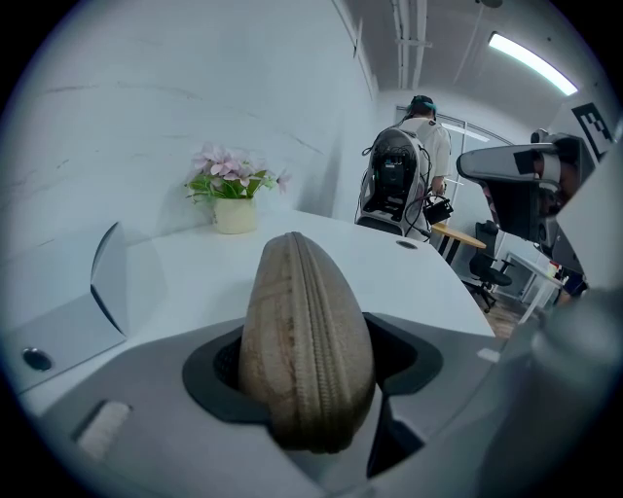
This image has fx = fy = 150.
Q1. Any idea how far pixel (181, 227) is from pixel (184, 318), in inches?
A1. around 11 in

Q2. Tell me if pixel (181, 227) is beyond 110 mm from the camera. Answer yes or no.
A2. yes

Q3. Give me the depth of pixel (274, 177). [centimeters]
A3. around 32 cm

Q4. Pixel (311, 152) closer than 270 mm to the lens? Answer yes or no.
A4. no

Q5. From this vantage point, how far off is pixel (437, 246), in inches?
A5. around 60 in

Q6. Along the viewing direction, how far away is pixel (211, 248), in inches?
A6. around 9 in

